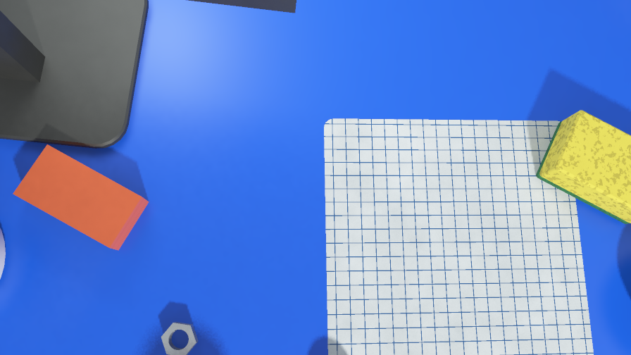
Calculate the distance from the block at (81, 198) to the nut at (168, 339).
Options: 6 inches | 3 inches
6 inches
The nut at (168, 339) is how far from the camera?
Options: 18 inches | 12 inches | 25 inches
18 inches
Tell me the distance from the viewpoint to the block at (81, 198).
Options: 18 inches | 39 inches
18 inches
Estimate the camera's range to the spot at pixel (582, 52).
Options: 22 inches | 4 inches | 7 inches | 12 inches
22 inches
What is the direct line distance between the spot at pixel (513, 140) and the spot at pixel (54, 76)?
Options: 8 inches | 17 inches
17 inches
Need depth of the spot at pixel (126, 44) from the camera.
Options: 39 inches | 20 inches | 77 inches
20 inches
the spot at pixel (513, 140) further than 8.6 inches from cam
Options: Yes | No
Yes
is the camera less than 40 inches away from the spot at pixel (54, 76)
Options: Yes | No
Yes
